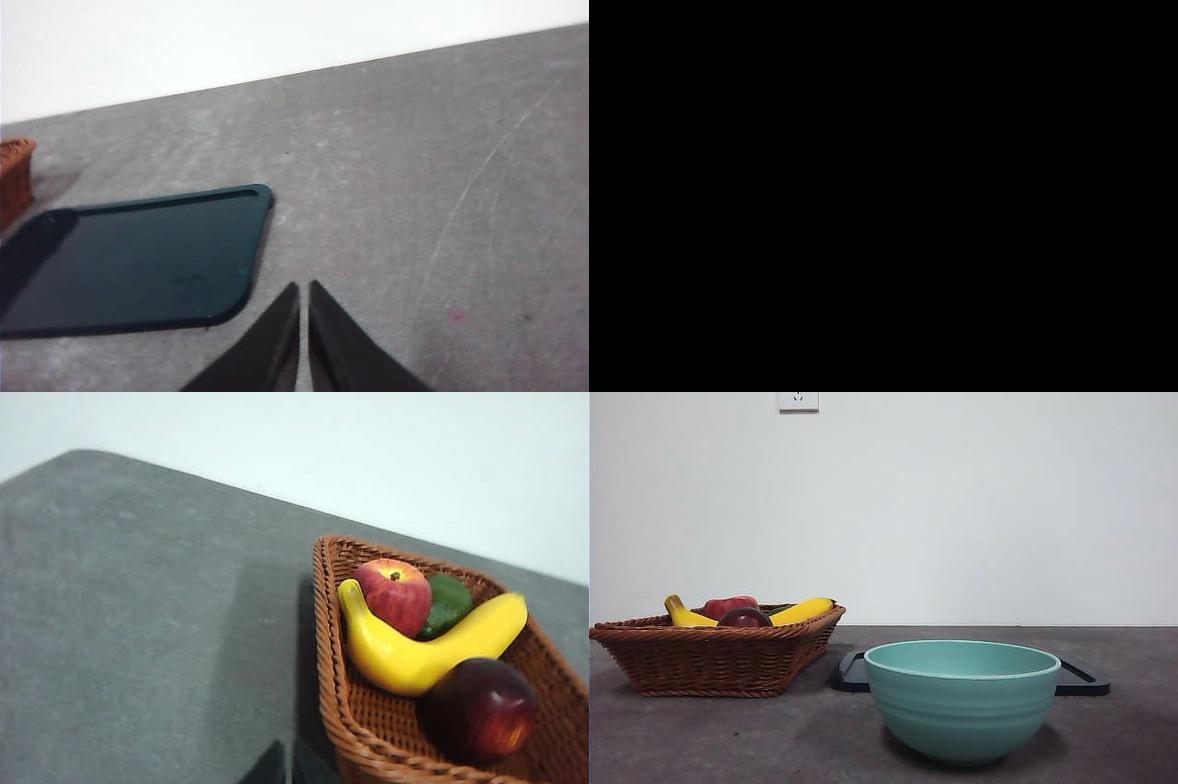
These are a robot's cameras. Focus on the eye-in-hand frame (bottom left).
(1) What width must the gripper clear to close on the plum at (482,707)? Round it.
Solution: 7 centimetres
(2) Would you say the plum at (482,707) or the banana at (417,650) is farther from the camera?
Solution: The banana
